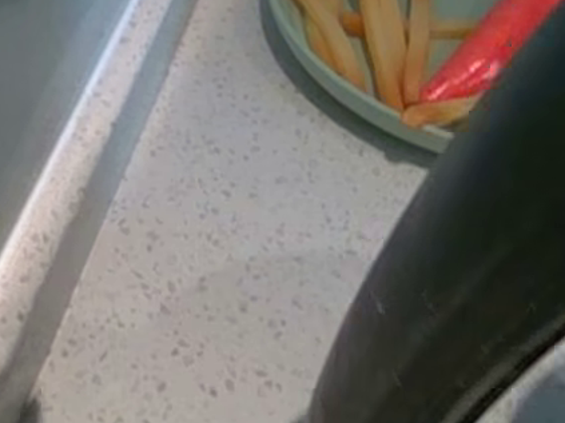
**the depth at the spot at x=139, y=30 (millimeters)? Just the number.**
335

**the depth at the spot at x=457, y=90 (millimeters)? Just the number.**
375

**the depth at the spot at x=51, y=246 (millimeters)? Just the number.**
263

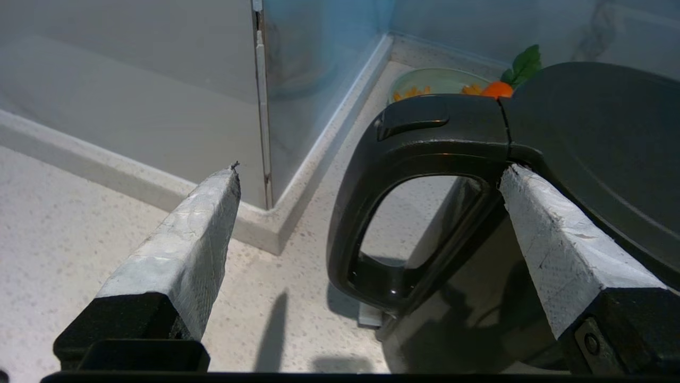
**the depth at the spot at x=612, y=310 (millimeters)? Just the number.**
77

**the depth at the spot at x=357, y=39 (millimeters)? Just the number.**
403

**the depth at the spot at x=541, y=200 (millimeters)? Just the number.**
107

